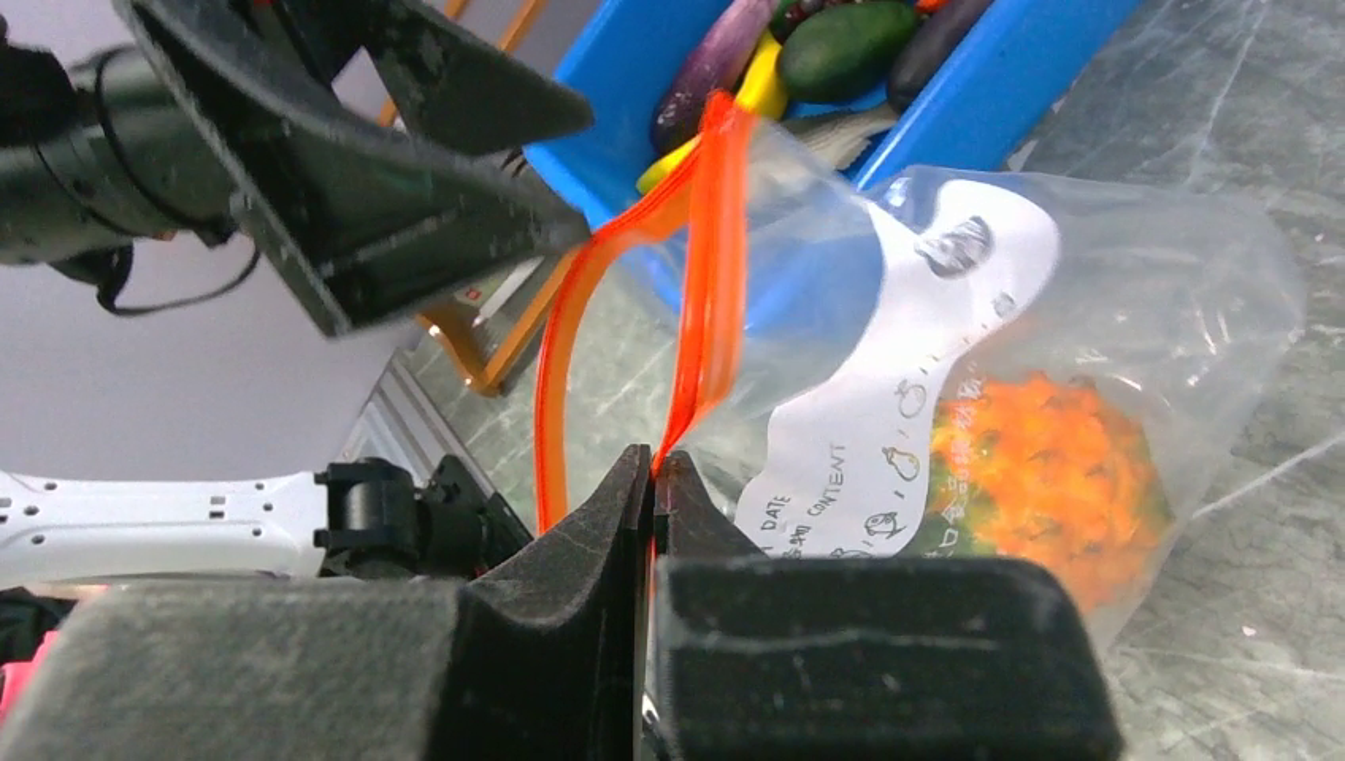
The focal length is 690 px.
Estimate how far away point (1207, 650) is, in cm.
29.8
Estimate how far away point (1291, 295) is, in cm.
30.7
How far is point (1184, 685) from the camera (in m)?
0.30
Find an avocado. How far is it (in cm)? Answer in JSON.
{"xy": [843, 46], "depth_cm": 45.0}
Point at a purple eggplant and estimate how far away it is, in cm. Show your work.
Location: (720, 56)
Edges: (689, 55), (730, 88)
Size in pixels = √((730 - 689)² + (88 - 55)²) = 53 px
Physical size ≈ 4.1 cm
Depth = focal length · physical size / size in pixels = 690 · 4.1 / 53 = 53.4 cm
